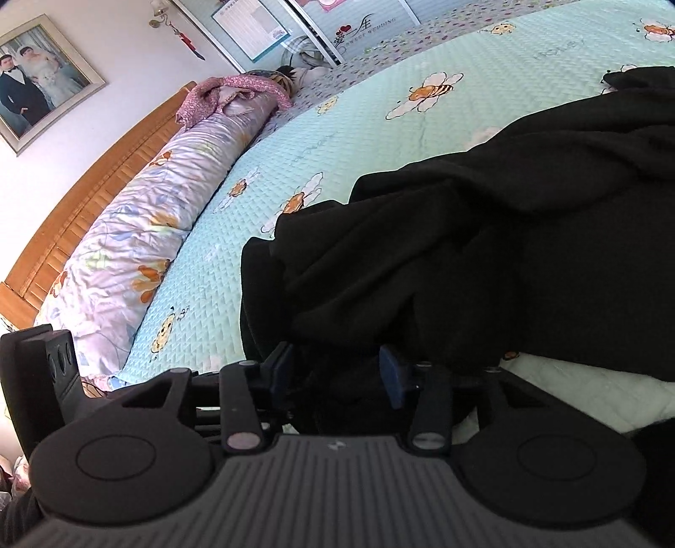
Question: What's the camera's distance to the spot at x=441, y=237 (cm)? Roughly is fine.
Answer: 16 cm

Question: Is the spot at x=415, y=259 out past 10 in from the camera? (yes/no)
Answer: No

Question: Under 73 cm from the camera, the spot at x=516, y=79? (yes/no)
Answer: Yes

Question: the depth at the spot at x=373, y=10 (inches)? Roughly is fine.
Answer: 66 in

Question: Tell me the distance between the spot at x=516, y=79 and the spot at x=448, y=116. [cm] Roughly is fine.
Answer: 14 cm

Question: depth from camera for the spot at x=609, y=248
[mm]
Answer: 150 mm

